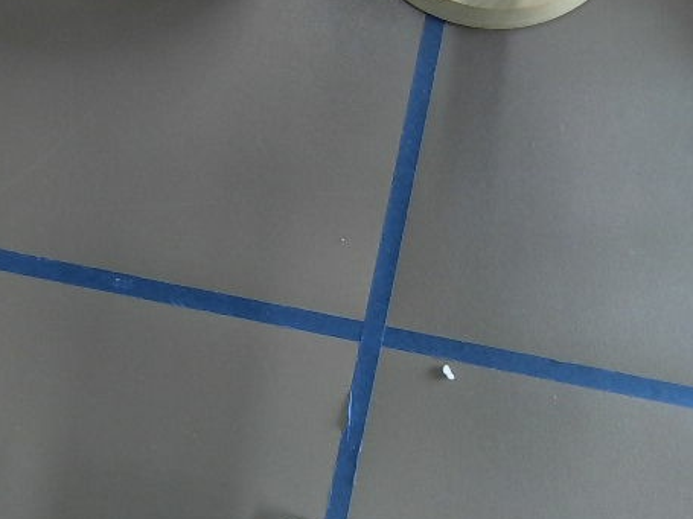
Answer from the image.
[INFO] the spot at 338,370 z distance from camera: 0.330 m
[INFO] the spot at 533,38–the spot at 41,475 distance: 0.312 m
[INFO] the spot at 331,130 range from camera: 0.339 m
[INFO] straight-line distance the spot at 331,130 to the spot at 404,353: 0.113 m
[INFO] spatial distance the spot at 338,370 to the spot at 390,101: 0.132 m
